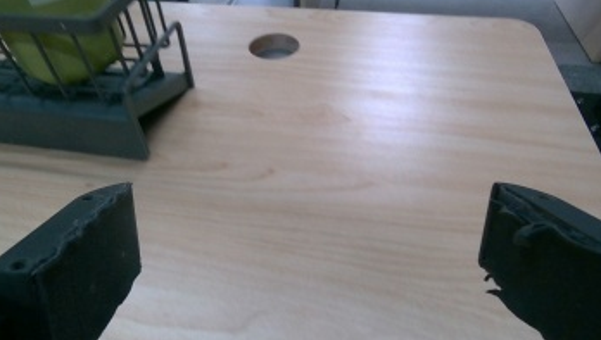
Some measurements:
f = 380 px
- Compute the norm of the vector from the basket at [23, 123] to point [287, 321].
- 231 mm.
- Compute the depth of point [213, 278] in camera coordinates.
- 201 mm.
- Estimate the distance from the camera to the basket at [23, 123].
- 255 mm.
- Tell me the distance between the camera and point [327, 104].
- 304 mm.
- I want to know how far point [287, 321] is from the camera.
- 186 mm.
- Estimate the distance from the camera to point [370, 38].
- 375 mm.
